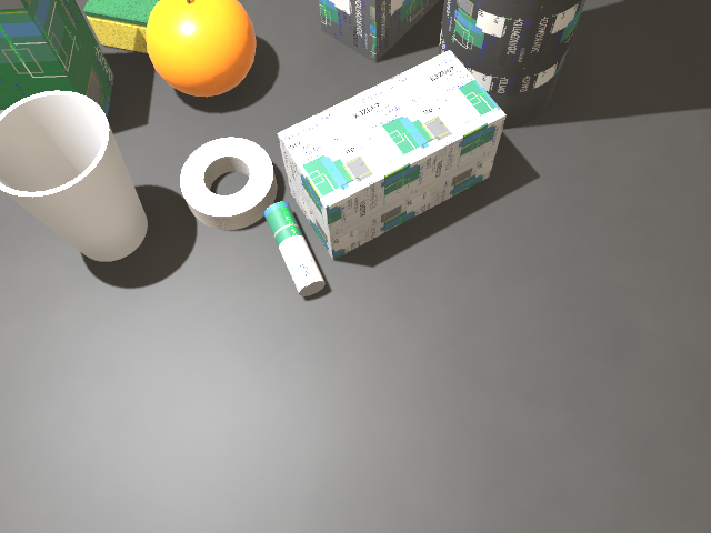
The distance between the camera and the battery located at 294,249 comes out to 43.0 centimetres.
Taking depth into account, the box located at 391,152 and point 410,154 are 1.1 centimetres apart.
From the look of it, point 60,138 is 41.1 centimetres from the camera.
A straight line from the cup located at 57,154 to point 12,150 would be 3.2 centimetres long.
